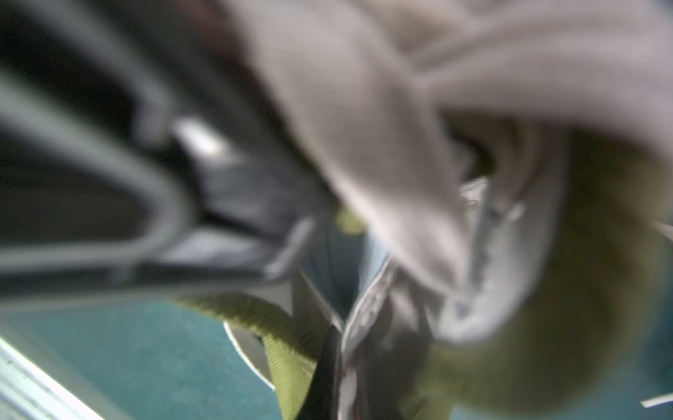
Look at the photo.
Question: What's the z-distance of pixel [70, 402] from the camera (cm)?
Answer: 20 cm

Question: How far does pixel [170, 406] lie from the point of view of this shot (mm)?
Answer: 185 mm

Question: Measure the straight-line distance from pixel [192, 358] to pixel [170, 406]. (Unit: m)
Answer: 0.06 m

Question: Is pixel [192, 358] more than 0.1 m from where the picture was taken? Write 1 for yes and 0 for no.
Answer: 1

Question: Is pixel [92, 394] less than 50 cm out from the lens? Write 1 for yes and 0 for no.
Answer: 1

